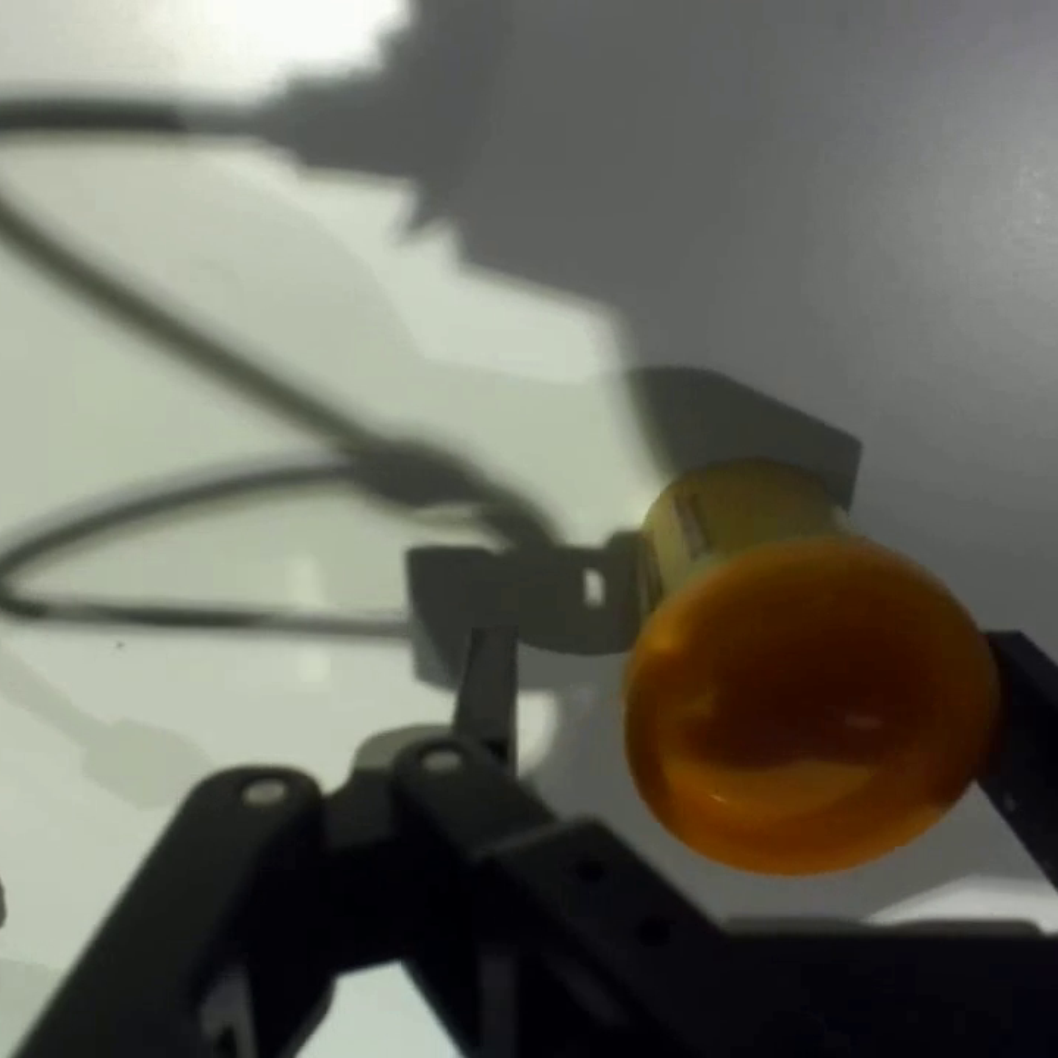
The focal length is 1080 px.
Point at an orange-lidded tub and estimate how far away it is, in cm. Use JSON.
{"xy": [810, 706], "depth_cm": 14.7}
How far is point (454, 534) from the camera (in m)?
0.194
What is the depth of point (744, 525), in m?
0.159
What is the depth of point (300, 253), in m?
0.171
